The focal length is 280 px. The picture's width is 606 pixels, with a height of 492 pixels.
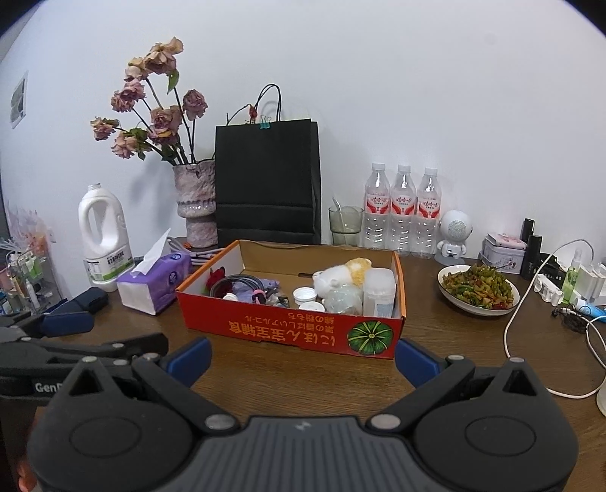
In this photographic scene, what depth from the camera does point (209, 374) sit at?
34.1 centimetres

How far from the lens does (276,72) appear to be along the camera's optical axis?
0.599 m

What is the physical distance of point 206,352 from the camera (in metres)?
0.123

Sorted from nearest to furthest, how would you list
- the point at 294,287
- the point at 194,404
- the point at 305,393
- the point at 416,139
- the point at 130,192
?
the point at 194,404 → the point at 305,393 → the point at 294,287 → the point at 416,139 → the point at 130,192

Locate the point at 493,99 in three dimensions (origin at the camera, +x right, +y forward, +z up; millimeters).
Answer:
(468, 484, 430)

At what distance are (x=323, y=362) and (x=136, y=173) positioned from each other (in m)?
0.931

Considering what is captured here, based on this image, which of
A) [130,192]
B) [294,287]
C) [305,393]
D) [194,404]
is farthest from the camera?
[130,192]

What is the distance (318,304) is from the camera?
0.444 metres

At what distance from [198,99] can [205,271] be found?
402mm

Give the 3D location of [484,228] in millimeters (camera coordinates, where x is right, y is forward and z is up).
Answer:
(478, 637, 118)

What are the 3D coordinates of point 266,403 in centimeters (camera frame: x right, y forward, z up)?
(-4.5, 30.3, -15.3)

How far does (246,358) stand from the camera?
1.215ft

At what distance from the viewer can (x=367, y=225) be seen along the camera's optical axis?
0.680 metres

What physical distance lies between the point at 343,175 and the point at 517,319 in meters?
0.528

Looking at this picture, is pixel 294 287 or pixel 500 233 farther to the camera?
pixel 500 233

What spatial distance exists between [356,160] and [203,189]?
1.311 ft

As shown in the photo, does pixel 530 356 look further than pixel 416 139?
No

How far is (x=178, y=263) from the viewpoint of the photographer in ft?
1.662

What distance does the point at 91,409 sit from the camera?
0.158ft

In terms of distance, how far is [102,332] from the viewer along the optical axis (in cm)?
40.6

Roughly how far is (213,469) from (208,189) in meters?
0.742

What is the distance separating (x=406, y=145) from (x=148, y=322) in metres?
0.680

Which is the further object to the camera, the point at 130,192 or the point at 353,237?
the point at 130,192
